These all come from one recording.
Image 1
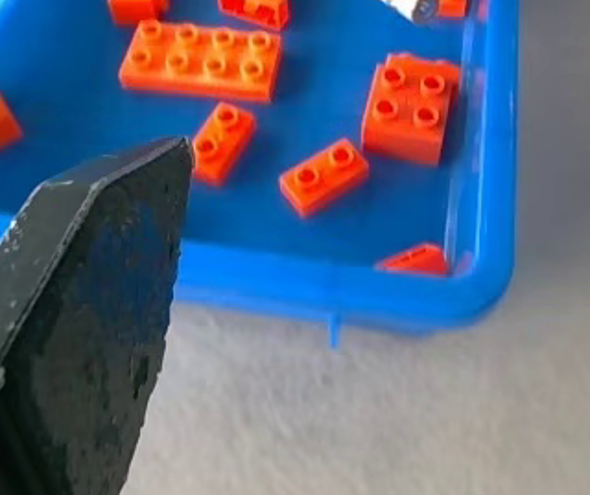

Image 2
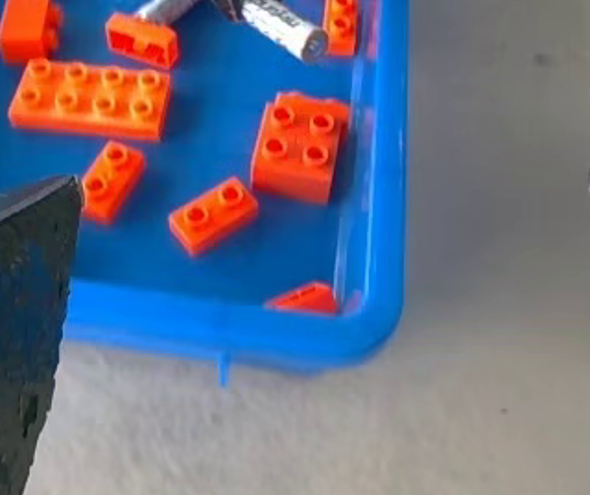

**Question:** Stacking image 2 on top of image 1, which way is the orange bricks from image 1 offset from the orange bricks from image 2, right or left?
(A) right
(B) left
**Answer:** A

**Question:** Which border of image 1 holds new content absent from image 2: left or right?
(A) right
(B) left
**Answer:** B

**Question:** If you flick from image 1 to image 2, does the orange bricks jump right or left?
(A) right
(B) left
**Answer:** B

